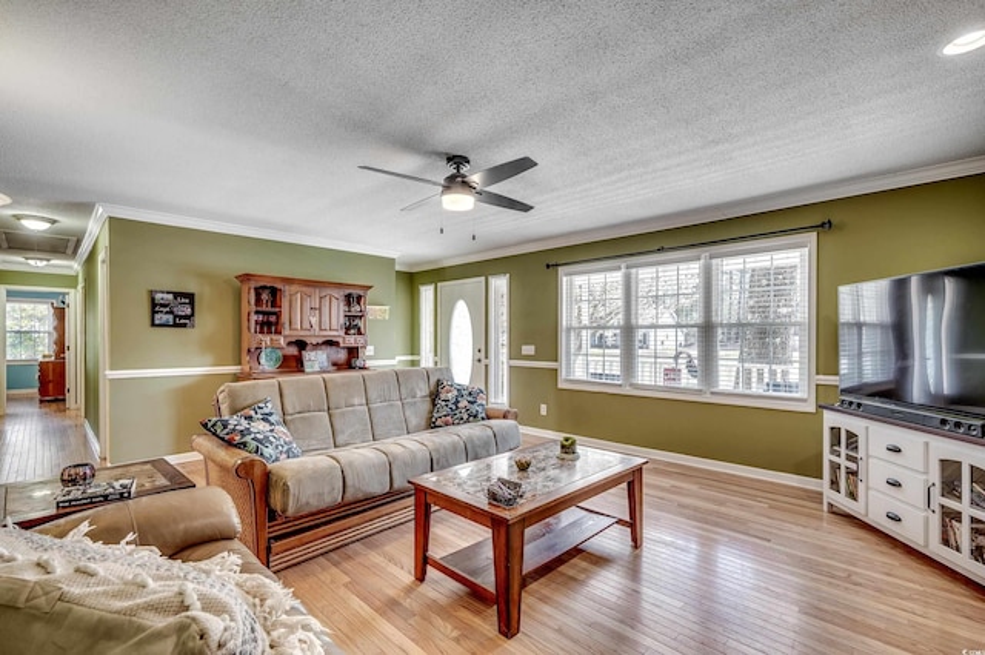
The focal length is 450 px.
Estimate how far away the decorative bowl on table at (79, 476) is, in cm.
190.2
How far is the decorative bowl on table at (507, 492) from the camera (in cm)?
209.3
